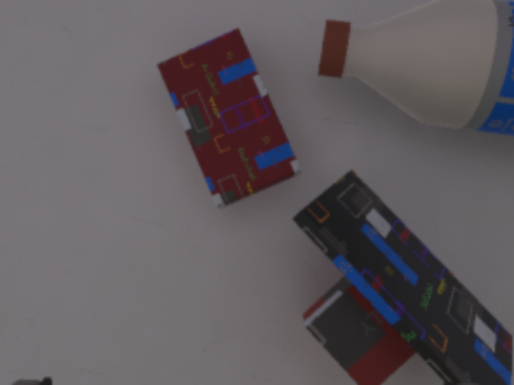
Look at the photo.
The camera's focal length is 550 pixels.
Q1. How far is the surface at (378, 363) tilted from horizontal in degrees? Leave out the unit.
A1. 0

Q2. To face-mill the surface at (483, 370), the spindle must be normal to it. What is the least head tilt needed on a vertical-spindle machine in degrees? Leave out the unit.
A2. 60

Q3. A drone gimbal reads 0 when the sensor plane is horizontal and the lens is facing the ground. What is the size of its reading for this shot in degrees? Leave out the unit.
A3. 7

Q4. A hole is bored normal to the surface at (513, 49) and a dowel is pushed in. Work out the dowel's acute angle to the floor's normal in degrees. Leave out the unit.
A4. 4

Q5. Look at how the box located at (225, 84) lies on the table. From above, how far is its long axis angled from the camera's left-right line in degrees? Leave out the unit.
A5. 67

